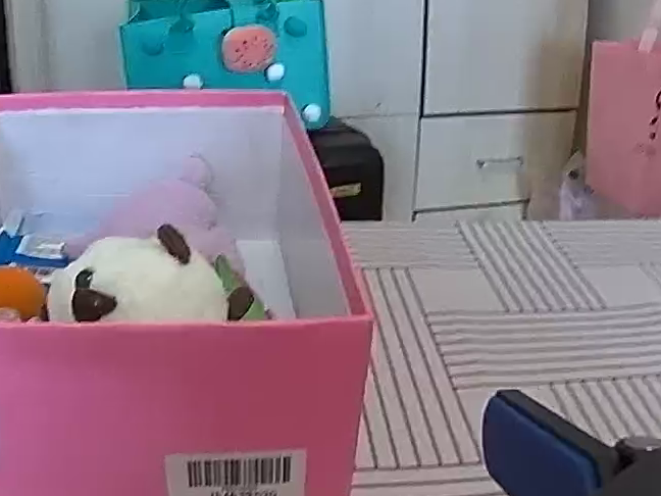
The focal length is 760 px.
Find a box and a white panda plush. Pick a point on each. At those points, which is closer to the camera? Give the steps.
Box: pixel (134, 435), depth ≈ 24.3 cm
White panda plush: pixel (122, 278), depth ≈ 28.3 cm
Comparison: 24.3 < 28.3
Closer: box
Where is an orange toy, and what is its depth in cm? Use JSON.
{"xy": [3, 287], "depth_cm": 39.4}
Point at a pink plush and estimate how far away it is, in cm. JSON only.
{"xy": [185, 204], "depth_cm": 44.4}
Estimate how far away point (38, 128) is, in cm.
48.0
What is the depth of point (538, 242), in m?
0.524
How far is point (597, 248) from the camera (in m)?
0.511
